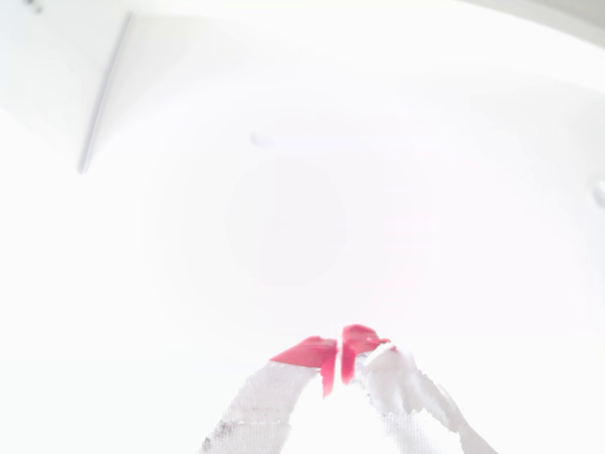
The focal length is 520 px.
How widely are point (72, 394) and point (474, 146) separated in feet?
0.852

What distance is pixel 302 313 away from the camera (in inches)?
9.82

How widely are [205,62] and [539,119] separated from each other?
194 millimetres

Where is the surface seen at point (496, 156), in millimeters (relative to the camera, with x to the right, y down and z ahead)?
(107, -39, 266)

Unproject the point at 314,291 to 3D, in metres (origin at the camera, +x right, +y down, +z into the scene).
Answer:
(0.006, 0.031, 0.251)

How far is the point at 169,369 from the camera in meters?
0.249

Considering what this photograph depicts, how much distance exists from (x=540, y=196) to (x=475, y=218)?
1.81 inches

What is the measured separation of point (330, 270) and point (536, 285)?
0.113 metres

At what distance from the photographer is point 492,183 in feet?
0.859

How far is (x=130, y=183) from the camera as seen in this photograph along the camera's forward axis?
0.829ft

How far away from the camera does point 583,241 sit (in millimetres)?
259

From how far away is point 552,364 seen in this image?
0.804ft

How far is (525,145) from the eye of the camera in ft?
0.880

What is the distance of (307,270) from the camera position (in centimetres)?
25.2

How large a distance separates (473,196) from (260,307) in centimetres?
12.4

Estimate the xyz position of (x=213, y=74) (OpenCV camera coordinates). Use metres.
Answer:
(-0.047, -0.082, 0.264)

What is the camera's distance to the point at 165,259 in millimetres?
252

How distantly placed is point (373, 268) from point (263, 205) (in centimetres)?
6.2
